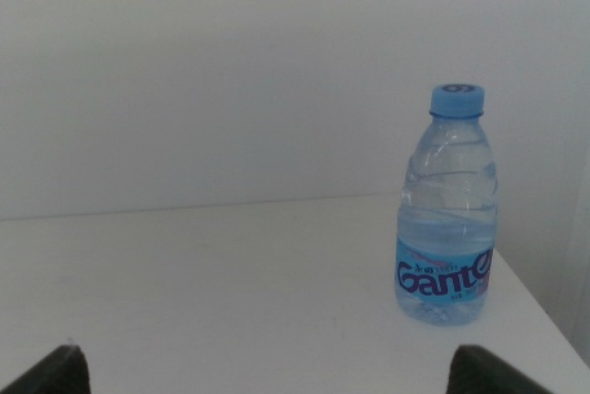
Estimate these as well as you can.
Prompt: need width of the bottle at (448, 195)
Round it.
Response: 6 centimeters

